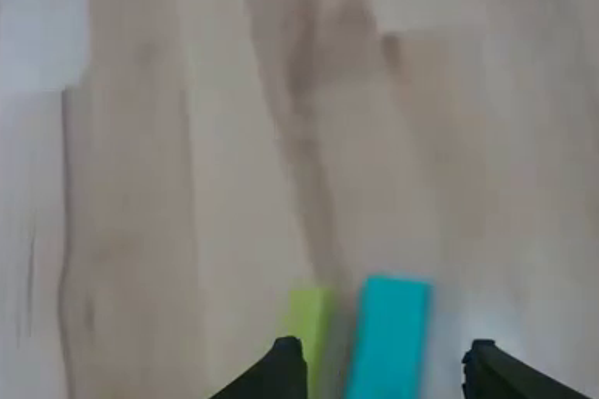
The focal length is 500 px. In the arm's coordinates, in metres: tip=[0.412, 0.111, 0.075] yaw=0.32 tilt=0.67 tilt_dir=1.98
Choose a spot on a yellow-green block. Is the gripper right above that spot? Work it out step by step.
Yellow-green block: at (310, 317)
Going straight down, the gripper lands at: (386, 388)
Gap right in the image ≈ -0.026 m
Gap up in the image ≈ 0.023 m
Image right, in the arm's axes = (cos(yaw), sin(yaw)) = (cos(0.32), sin(0.32)) = (0.949, 0.315)
Image up, in the arm's axes = (-sin(yaw), cos(yaw)) = (-0.315, 0.949)
Move = gap right · image right + gap up · image up = -0.026 · (0.949, 0.315) + 0.023 · (-0.315, 0.949) = (-0.032, 0.014) m
Goal = tip + move = (0.412, 0.111) + (-0.032, 0.014) = (0.380, 0.125) m
Distance to move = √((-0.032)² + 0.014²) = 0.035 m
Lined up (within 0.02 m)? 0.035 ≥ 0.02, so no
